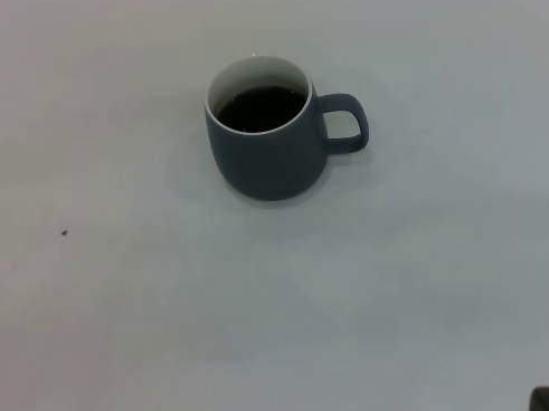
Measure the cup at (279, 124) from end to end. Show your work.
True size ≈ 11.5 cm
Opposite edges: (234, 62), (318, 177)
Size in pixels = √((318 − 234)² + (177 − 62)²) = 142 px
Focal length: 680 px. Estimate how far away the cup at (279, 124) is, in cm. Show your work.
Distance from the camera = focal length × true size / size in pixels = 680 × 11.5 / 142 = 55.1 cm
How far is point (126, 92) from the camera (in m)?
0.640
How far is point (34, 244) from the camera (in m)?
0.556
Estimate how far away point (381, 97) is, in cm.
63.8
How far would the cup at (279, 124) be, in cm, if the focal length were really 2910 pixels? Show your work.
Distance from the camera = focal length × true size / size in pixels = 2910 × 11.5 / 142 = 235.7 cm
